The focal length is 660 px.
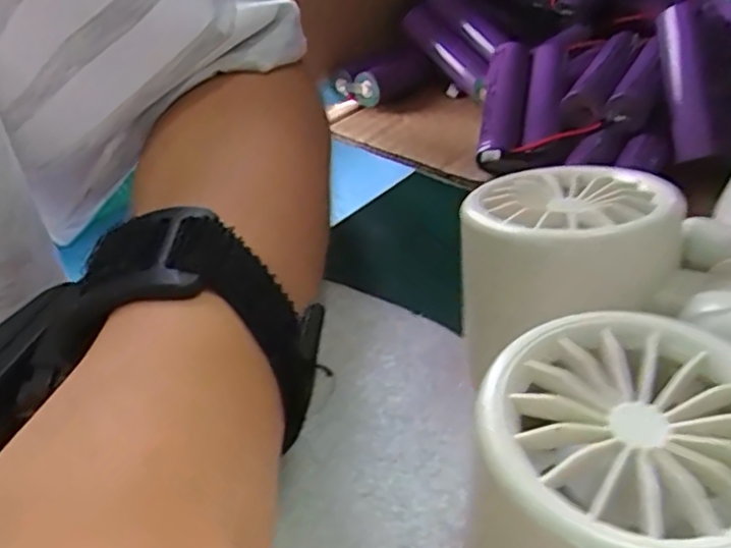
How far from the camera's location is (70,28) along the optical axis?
19.2 cm

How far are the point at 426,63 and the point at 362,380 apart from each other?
0.24m

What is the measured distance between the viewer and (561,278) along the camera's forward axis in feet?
0.54

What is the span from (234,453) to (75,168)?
14.0cm

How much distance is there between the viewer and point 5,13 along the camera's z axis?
0.584 feet

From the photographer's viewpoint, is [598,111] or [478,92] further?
[478,92]

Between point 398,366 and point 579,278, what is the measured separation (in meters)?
0.06

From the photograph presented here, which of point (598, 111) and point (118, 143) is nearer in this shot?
point (118, 143)

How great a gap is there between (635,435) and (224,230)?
0.10 metres

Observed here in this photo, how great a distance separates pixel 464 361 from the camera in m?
0.20

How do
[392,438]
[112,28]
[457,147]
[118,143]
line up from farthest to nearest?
1. [457,147]
2. [118,143]
3. [112,28]
4. [392,438]

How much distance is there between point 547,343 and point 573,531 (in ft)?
0.12

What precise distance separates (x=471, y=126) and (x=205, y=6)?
0.16 meters

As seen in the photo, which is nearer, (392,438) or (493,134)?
(392,438)

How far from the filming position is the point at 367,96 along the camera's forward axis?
0.35 metres

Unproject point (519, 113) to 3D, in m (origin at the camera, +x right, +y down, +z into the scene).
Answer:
(0.068, -0.070, 0.292)

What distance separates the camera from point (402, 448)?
0.18m

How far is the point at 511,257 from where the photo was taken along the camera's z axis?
0.547 ft

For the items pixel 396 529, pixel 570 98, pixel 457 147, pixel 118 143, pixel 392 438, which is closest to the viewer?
pixel 396 529

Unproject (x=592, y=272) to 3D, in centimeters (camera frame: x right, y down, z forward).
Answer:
(5.4, 0.0, 15.9)

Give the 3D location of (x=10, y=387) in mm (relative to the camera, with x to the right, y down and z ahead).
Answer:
(-81, 26, 151)

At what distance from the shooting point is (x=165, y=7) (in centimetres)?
20.7

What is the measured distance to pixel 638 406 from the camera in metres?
0.12
